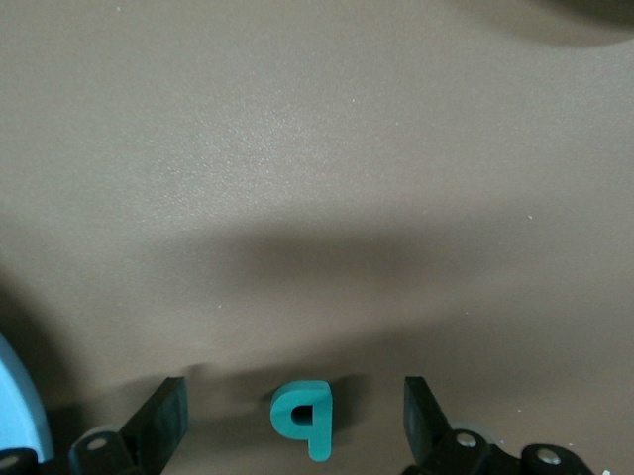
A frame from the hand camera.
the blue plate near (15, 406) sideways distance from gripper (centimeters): left by 9
